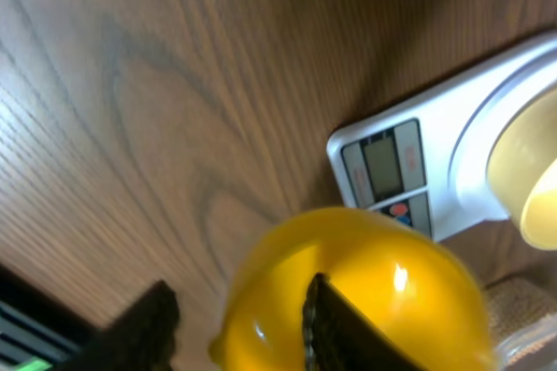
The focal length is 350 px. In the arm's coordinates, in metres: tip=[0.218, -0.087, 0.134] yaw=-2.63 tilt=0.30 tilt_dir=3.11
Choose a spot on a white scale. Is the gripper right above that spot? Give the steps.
White scale: at (409, 156)
Going straight down, the gripper lands at: (238, 301)
Error right in the picture ≈ 0.155 m
Error up in the picture ≈ -0.046 m, ignoring height (the point only appears above the landing spot because of the viewpoint)
Picture right, in the arm's axes = (cos(yaw), sin(yaw)) = (cos(-2.63), sin(-2.63)) = (-0.872, -0.490)
Picture up, in the arm's axes = (-sin(yaw), cos(yaw)) = (0.490, -0.872)
Move = error right × picture right + error up × picture up = 0.155 × (-0.872, -0.490) + (-0.046) × (0.490, -0.872) = (-0.158, -0.036) m
Goal = tip + move = (0.218, -0.087) + (-0.158, -0.036) = (0.060, -0.123) m
Length of the move = √((-0.158)² + (-0.036)²) = 0.162 m
Lined up (within 0.02 m)? 0.162 ≥ 0.02, so no
